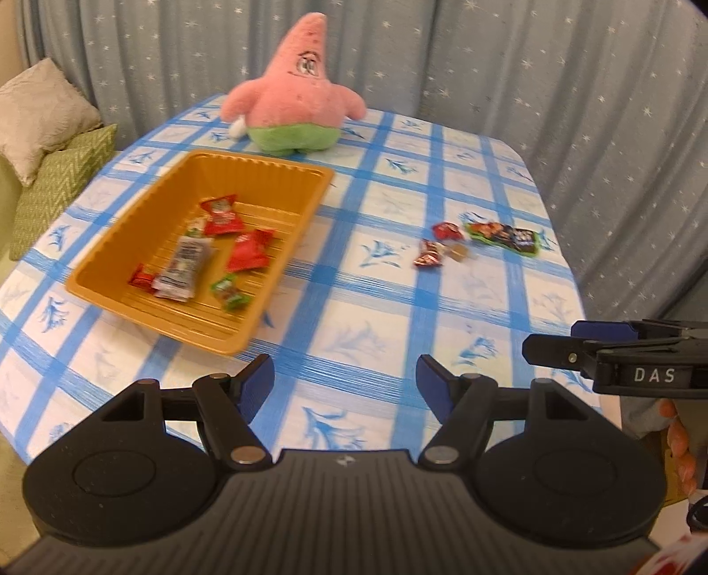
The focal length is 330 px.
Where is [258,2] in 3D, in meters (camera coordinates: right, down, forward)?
(-0.214, -0.683, 0.576)

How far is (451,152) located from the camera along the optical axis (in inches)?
23.43

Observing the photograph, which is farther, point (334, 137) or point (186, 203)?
point (334, 137)

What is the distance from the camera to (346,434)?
9.72 inches

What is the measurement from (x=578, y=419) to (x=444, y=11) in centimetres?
81.7

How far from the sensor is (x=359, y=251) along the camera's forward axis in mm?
387

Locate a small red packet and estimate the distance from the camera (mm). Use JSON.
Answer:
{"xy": [447, 230], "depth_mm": 408}

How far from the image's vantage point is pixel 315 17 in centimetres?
39.1

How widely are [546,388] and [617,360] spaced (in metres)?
0.070

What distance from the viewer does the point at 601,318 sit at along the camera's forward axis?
40.81 inches

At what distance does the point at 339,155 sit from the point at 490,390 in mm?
513

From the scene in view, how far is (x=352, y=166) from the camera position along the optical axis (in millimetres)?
513

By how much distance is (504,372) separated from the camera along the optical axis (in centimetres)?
29.3

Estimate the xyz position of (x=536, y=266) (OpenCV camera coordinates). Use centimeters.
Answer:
(26.3, -1.8, 39.9)

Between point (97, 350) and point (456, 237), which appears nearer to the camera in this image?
point (97, 350)

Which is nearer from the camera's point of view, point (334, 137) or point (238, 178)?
point (238, 178)

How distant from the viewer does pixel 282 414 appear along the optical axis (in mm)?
253

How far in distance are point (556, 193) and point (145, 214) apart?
0.990 m

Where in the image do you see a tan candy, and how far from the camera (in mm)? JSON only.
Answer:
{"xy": [458, 252], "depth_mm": 390}

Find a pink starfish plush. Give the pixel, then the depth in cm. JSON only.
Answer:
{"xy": [296, 97], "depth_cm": 42.8}

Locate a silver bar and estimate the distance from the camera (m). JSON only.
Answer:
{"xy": [183, 265], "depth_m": 0.318}

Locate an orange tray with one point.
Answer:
(305, 207)

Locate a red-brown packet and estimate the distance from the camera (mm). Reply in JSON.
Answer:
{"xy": [428, 259], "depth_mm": 374}
